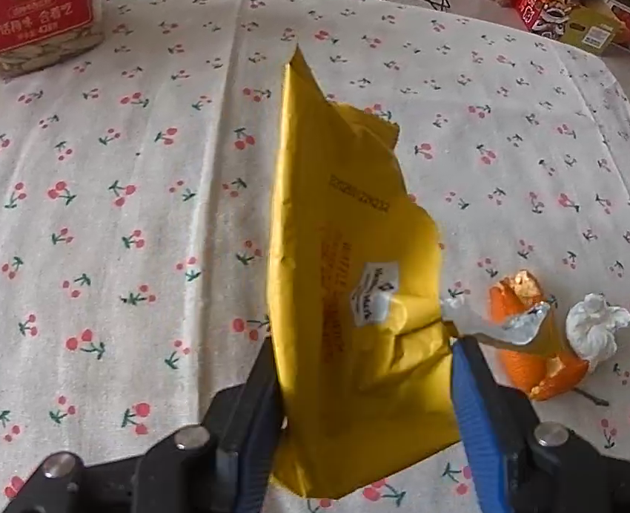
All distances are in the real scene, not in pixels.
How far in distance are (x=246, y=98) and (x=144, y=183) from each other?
0.287 ft

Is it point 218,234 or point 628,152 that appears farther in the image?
point 628,152

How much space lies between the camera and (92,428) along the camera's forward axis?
0.165m

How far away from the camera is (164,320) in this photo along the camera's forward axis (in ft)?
0.634

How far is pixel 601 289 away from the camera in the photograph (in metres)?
0.240

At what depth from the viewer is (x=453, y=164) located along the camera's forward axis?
0.272m

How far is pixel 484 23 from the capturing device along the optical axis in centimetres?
37.1

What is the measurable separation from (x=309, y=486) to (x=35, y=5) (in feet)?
1.000

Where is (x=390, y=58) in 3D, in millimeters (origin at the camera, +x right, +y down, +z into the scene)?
(54, -148, 317)

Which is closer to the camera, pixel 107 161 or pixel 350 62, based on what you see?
pixel 107 161

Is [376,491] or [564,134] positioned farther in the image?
[564,134]

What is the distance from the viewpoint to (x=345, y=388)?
11.0 cm

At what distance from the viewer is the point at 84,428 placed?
164mm

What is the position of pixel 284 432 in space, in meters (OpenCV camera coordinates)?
(-0.008, 0.041, 0.101)

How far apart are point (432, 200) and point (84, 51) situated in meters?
0.262

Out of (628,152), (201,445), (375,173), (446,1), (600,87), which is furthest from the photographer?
(446,1)

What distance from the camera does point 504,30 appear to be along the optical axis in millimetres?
370

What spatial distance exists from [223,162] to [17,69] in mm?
181

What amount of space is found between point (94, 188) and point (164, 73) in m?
0.097

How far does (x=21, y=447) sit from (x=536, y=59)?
468 mm

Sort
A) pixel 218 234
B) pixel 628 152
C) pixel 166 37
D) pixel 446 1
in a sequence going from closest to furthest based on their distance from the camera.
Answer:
pixel 218 234 → pixel 166 37 → pixel 628 152 → pixel 446 1

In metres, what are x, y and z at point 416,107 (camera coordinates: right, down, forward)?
(0.068, -0.101, 0.293)

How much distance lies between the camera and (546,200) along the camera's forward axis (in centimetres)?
27.0
